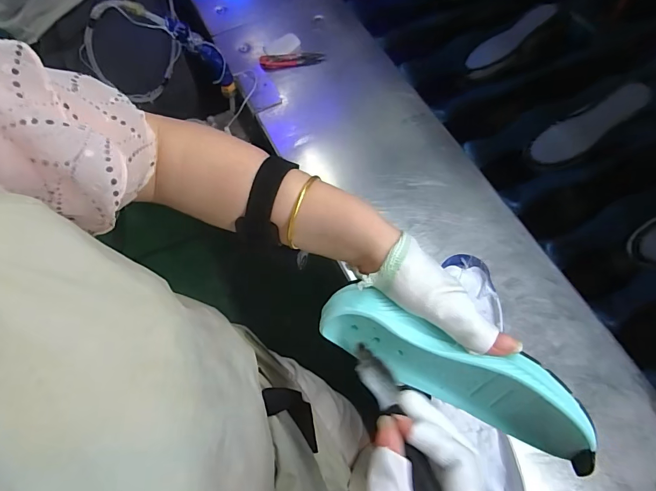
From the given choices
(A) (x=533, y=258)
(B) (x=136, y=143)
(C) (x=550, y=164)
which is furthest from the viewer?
(C) (x=550, y=164)

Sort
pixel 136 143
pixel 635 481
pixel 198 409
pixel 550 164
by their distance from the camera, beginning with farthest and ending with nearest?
pixel 550 164 → pixel 635 481 → pixel 136 143 → pixel 198 409

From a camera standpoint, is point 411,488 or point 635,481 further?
point 635,481

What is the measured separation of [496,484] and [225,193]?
0.357 m

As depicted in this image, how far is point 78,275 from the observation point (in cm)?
19.0

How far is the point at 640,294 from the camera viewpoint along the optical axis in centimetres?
52.9

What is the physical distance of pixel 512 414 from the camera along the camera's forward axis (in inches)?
11.71

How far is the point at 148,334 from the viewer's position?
205 millimetres

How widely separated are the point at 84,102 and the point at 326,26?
1.732 ft

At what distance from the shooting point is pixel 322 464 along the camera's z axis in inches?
18.87

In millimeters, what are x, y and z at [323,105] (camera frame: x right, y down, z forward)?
(-6, -216, 609)

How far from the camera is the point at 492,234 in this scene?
0.506 m

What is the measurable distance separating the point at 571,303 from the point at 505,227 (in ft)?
0.379

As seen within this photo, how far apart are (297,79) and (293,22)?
13.3 cm

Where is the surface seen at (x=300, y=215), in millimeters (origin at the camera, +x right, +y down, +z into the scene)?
(-21, -23, 302)

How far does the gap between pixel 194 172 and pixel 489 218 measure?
1.233 feet

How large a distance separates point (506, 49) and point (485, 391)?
58.2cm

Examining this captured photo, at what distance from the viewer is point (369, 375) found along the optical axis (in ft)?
0.943

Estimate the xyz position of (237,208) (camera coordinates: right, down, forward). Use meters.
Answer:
(-0.072, -0.029, 0.313)

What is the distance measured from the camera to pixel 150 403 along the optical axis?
0.639 ft

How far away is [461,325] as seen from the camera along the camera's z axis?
0.877 feet

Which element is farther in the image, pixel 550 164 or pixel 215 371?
pixel 550 164

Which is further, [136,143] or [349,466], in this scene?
[349,466]
